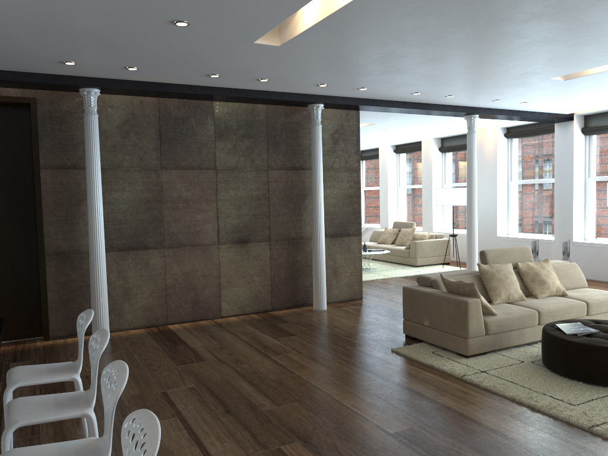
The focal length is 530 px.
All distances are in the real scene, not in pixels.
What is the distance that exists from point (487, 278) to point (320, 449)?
10.7 ft

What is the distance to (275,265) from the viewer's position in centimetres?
745

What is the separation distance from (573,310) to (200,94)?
495 cm

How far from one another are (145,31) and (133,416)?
11.0 feet

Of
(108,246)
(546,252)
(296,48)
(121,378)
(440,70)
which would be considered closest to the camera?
(121,378)

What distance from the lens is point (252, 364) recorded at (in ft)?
16.7

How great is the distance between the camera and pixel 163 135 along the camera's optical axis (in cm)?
666

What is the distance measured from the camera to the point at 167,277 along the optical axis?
676 cm

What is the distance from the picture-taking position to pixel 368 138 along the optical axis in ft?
41.7

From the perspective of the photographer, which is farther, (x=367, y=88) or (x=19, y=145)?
(x=367, y=88)

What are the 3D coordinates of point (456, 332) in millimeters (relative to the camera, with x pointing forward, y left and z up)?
(5169, -1501, -1029)

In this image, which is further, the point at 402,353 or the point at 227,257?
the point at 227,257

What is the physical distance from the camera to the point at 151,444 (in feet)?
5.74

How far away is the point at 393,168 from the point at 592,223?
600 centimetres

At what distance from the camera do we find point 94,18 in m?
3.97

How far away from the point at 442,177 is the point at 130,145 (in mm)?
8781

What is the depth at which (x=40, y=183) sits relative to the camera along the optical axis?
6044 mm

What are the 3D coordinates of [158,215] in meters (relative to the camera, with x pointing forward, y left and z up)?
(6.68, 1.84, 0.15)

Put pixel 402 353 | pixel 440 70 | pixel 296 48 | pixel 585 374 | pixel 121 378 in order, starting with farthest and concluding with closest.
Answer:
pixel 440 70, pixel 402 353, pixel 296 48, pixel 585 374, pixel 121 378

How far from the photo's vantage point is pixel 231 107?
7056 millimetres

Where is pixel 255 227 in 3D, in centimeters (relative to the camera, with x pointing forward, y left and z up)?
(729, 67, 0)

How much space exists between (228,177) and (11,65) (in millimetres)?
2808

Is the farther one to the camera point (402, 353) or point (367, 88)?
point (367, 88)
